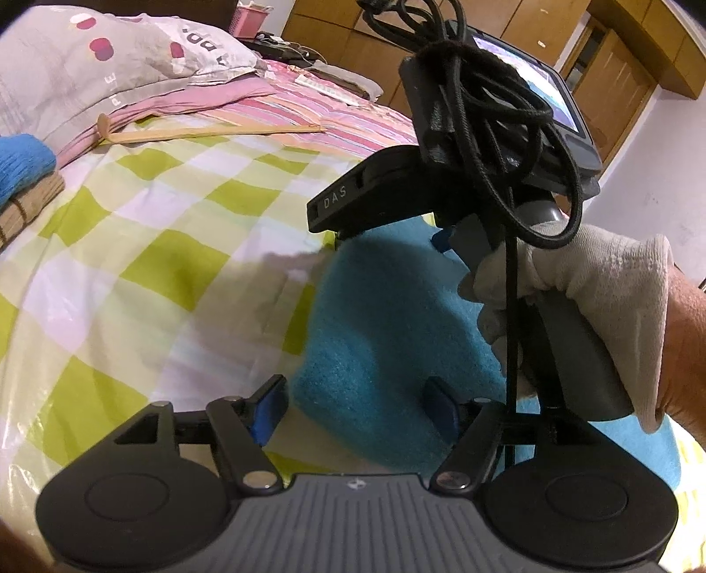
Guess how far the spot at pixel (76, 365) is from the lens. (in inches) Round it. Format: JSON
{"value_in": 5}
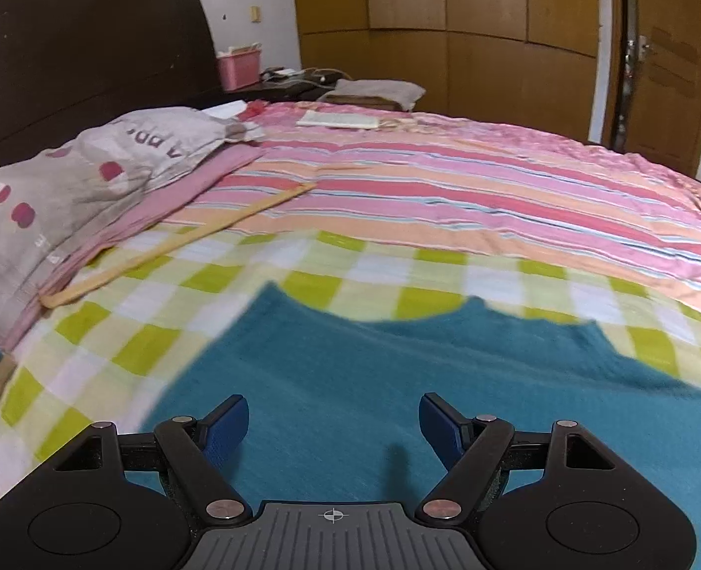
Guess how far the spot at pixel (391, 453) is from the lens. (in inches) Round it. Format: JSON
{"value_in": 7}
